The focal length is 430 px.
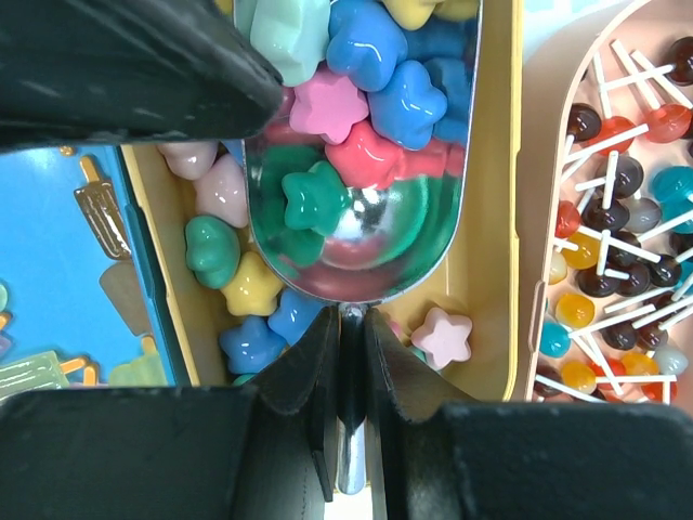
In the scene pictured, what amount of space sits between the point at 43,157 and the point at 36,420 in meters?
0.131

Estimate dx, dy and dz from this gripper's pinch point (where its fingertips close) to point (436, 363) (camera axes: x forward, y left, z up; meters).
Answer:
(0.014, -0.033, -0.019)

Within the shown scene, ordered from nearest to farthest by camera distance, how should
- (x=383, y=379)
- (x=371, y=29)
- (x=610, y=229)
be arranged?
(x=383, y=379), (x=371, y=29), (x=610, y=229)

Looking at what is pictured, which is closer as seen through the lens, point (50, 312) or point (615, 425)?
point (615, 425)

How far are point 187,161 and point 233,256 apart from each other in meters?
0.032

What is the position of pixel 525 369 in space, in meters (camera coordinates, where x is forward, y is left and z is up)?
(0.143, -0.057, -0.035)

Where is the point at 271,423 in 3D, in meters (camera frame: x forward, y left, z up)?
(0.039, 0.008, -0.014)

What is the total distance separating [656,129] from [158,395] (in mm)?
183

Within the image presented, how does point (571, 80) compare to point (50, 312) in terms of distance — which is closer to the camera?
point (571, 80)

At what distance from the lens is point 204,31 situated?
4.1cm

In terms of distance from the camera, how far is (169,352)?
12.1 cm

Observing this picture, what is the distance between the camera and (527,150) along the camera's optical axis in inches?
5.04

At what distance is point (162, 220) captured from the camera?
0.114 meters

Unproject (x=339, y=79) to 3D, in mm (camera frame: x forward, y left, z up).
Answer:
(114, 4, 50)

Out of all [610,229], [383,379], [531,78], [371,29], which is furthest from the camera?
[610,229]

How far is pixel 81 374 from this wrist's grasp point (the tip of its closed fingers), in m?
0.102

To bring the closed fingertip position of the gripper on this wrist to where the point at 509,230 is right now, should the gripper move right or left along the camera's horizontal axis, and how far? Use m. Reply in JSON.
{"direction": "right", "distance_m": 0.047}

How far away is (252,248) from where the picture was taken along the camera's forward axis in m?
0.145

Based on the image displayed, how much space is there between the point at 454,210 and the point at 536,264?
3.3cm

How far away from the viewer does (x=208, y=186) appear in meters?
0.127

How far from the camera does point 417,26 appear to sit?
0.109m

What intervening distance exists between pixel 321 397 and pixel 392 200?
0.073 meters

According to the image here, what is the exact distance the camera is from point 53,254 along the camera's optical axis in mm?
142

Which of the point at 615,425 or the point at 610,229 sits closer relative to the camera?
the point at 615,425

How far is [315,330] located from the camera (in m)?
0.118

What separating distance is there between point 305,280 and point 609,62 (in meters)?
0.130

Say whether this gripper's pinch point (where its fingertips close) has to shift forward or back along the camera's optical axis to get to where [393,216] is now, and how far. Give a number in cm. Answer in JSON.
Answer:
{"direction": "back", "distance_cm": 1.8}
